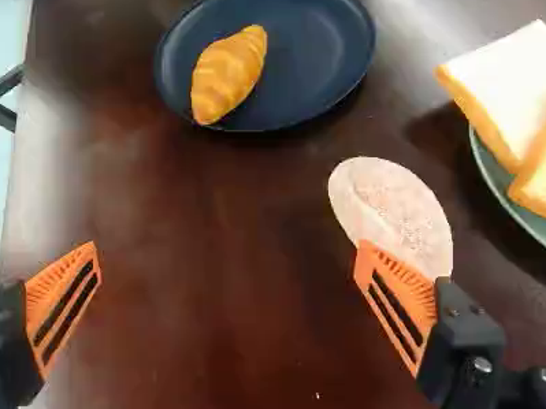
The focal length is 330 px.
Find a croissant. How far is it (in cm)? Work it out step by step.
Pixel: (227, 73)
Opposite edges: (208, 47), (246, 97)
Size in the image = sqrt((246 - 208)^2 + (97 - 47)^2) = 63 px
True size: about 6.5 cm
Distance = focal length * true size / size in the image = 330 * 6.5 / 63 = 34.0 cm
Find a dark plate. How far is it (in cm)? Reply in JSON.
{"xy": [326, 56], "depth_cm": 37.1}
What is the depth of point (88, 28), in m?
0.497
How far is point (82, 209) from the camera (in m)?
0.342
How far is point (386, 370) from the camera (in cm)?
22.6
